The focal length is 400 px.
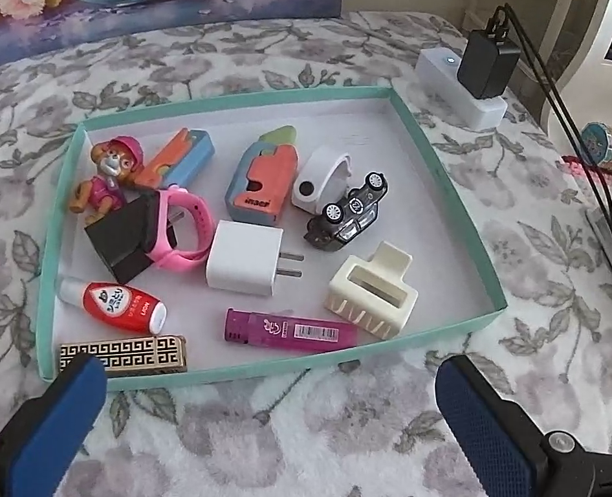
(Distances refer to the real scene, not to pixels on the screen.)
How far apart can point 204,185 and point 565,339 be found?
0.32 meters

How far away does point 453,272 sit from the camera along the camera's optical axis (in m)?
0.28

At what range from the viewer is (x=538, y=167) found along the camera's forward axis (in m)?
0.36

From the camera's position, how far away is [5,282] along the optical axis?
0.24m

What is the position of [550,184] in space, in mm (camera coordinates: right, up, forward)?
(256, 64, 353)

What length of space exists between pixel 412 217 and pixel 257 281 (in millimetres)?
139

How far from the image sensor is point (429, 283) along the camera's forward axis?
27.5 cm

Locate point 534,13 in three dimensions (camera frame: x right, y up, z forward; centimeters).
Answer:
(44.1, 43.1, 55.9)

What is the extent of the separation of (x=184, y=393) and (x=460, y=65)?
1.302ft

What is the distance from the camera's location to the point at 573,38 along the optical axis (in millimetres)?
571

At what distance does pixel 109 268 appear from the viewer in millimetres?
234

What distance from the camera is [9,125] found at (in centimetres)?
34.0

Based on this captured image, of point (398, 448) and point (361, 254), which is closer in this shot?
point (398, 448)

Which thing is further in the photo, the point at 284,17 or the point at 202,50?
the point at 284,17

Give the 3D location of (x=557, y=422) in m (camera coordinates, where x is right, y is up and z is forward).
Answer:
(0.184, -0.125, 0.225)

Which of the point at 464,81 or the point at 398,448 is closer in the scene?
the point at 398,448

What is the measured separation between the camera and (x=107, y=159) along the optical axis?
0.27 metres

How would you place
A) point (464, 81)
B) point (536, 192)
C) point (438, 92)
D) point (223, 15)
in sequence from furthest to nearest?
point (223, 15) → point (438, 92) → point (464, 81) → point (536, 192)

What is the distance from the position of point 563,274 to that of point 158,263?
0.32m

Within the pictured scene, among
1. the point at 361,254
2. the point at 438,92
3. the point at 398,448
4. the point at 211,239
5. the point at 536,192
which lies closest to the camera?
the point at 398,448

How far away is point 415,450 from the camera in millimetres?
214

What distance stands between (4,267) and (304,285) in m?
0.24

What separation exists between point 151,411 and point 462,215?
252 mm
